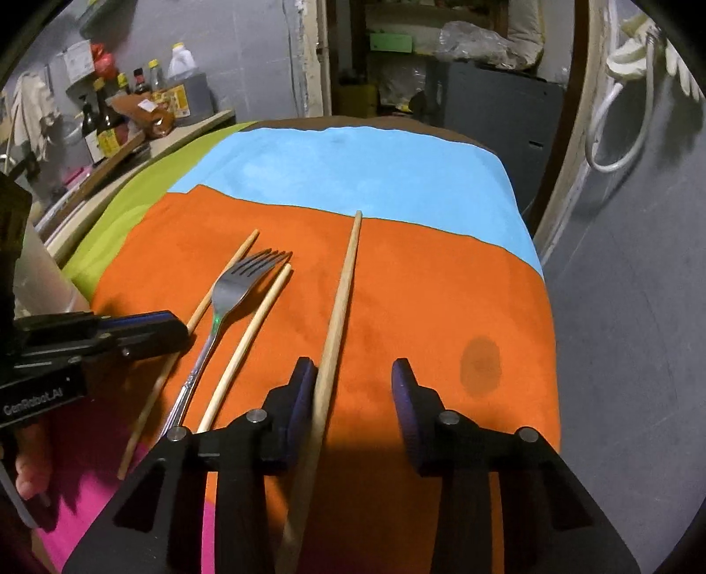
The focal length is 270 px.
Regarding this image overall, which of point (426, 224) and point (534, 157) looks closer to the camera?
point (426, 224)

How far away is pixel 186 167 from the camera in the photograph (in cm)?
26.6

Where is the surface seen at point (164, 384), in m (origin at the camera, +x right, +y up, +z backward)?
(-0.099, -0.048, -0.115)

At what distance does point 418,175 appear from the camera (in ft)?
0.706

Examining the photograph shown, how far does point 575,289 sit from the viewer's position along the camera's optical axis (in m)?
0.629

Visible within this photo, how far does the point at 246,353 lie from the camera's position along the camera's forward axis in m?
0.127

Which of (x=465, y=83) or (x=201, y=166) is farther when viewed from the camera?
(x=465, y=83)

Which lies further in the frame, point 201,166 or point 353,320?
point 201,166

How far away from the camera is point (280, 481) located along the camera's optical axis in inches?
3.51

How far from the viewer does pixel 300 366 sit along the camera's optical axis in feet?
0.354

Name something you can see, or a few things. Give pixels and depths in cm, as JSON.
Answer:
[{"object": "dark round stain", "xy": [480, 369], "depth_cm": 11.8}]

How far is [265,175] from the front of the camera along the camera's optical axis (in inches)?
8.88

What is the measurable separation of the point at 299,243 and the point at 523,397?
0.160 m

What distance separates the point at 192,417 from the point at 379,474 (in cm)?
9.0

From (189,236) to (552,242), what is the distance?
91.7cm

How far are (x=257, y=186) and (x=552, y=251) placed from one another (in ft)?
2.882

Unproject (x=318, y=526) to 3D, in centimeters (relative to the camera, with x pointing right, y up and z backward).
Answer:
(-1.2, -9.0, -7.7)

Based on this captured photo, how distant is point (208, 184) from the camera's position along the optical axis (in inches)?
8.54
